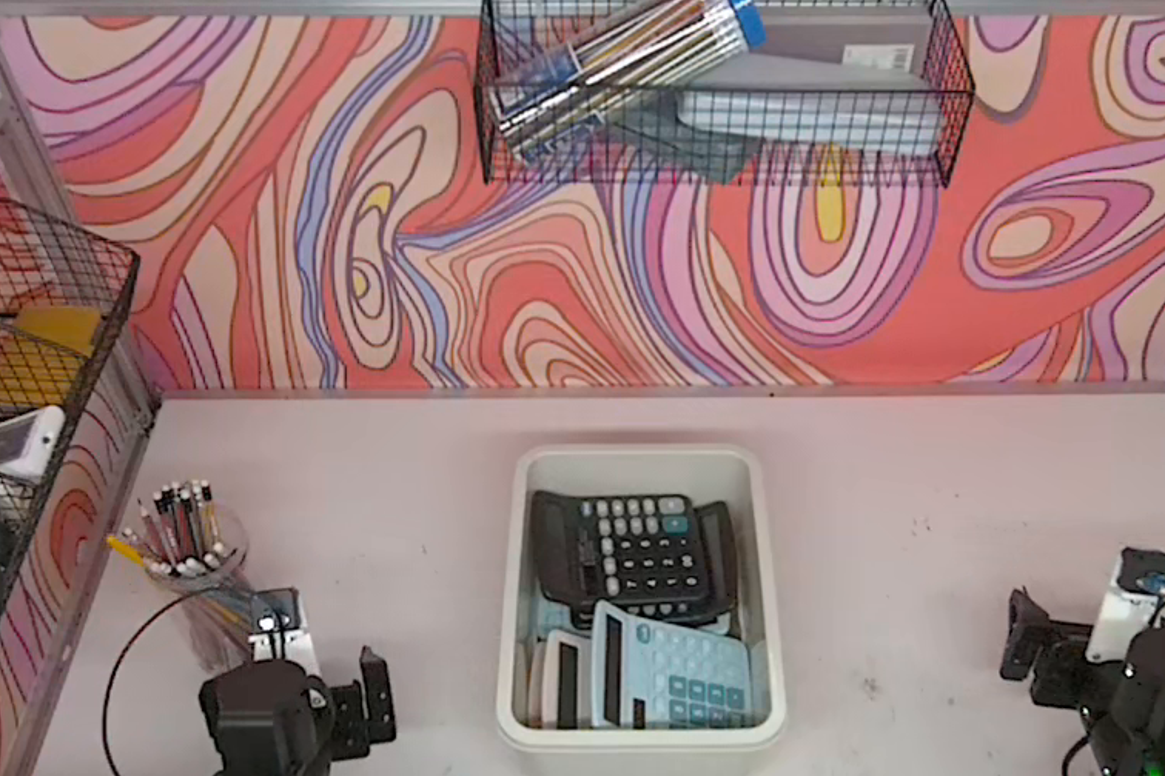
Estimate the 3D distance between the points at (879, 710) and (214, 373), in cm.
78.7
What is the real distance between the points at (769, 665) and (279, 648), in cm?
35.7
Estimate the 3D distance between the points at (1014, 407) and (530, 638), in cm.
61.9
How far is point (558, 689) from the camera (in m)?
0.900
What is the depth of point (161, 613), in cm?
78.1
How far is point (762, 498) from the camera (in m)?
0.953
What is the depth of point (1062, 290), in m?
1.175
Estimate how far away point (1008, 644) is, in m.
0.917
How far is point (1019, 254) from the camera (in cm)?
115.1
